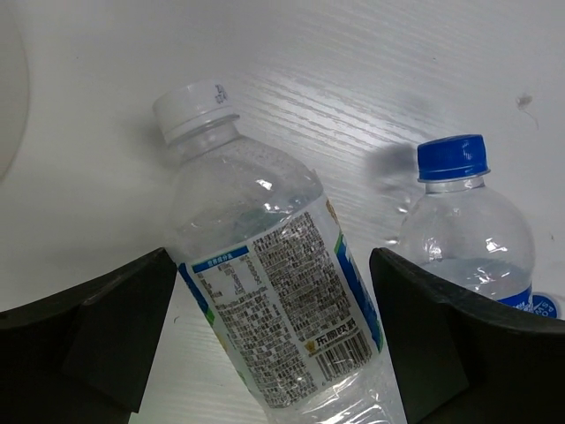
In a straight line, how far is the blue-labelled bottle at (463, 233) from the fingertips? roughly 0.089 meters
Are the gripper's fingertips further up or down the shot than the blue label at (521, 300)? up
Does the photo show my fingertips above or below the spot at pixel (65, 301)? above
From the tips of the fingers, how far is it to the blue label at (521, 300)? roughly 0.111 meters
